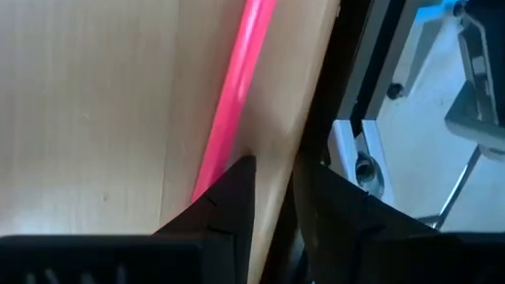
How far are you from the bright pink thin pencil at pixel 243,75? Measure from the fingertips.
3.7 centimetres from the fingertips.
